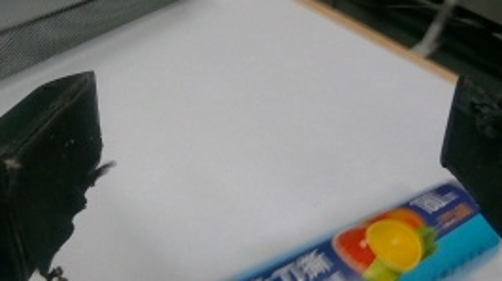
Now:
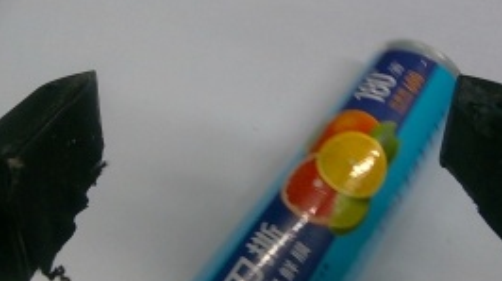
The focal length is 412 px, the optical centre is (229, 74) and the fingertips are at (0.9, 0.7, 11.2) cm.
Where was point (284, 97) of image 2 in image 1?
[346, 190]
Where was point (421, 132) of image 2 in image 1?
[457, 252]
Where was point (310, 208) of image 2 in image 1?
[351, 257]
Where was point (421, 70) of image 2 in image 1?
[469, 205]
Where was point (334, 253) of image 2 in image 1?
out of view
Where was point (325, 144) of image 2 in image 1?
[377, 222]
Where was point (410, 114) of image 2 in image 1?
[451, 231]
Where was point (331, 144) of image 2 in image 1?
[381, 224]
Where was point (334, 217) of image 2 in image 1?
[368, 273]
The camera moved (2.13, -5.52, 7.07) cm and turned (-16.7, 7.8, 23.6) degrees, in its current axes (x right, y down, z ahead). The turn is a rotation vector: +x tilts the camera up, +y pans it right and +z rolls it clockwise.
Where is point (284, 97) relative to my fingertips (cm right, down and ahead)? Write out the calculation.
In image 1: (346, 190)
Lens distortion: small
Corrected for the turn = (346, 190) rotated by (16.7, -7.8, -23.6) degrees = (297, 27)
Shift in y = 27 - 97 = -70 px
Pixels from centre = 27 - 74 = -47 px
Depth = (focal length × move down - pixels from centre × move ahead) / shift = (412 × (-5.52) - (-47) × 7.07) / (-70) = (-2274.24 - (-332.29)) / (-70) = -1941.95 / (-70) = 27.7 cm
Right of the camera = (x - centre x) × depth / focal length = (284 - 229) × 27.7 / 412 = 3.7 cm
Down from the camera = (y - centre y) × depth / focal length = (97 - 74) × 27.7 / 412 = 1.5 cm
From the fingertips = (right, down, depth) - fingertips = (3.7, 1.5, 27.7) - (0.9, 0.7, 11.2) = (2.8, 0.8, 16.5) cm
Between the fingers? no
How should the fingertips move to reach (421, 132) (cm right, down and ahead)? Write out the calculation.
In image 1: (457, 252)
Lens distortion: small
Corrected for the turn = (457, 252) rotated by (16.7, -7.8, -23.6) degrees = (404, 37)
Shift in y = 37 - 132 = -95 px
Pixels from centre = 37 - 74 = -37 px
Depth = (focal length × move down - pixels from centre × move ahead) / shift = (412 × (-5.52) - (-37) × 7.07) / (-95) = (-2274.24 - (-261.59)) / (-95) = -2012.65 / (-95) = 21.2 cm
Right of the camera = (x - centre x) × depth / focal length = (421 - 229) × 21.2 / 412 = 9.9 cm
Down from the camera = (y - centre y) × depth / focal length = (132 - 74) × 21.2 / 412 = 3.0 cm
From the fingertips = (right, down, depth) - fingertips = (9.9, 3.0, 21.2) - (0.9, 0.7, 11.2) = (9.0, 2.3, 10.0) cm
Between the fingers? no
